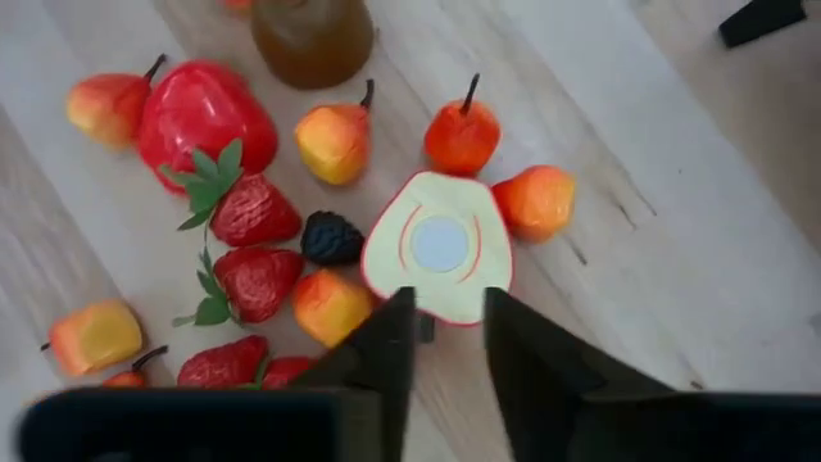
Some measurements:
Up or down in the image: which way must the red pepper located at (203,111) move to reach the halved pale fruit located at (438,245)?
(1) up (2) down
(2)

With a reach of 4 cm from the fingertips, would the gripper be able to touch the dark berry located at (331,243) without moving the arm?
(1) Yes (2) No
(2)

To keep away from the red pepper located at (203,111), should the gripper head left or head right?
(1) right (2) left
(1)

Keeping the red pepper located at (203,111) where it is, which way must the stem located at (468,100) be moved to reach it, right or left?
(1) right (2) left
(2)

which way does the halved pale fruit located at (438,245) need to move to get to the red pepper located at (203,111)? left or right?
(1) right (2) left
(2)

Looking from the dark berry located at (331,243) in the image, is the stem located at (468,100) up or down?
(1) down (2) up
(2)

